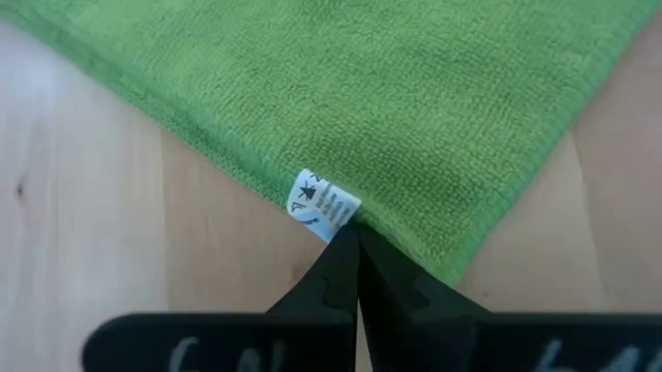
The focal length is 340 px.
How many meters is the white label from the camera along each axis? The axes are x right, y down, z forward; give signed x, y, z.
Answer: (-0.003, 0.006, 0.102)
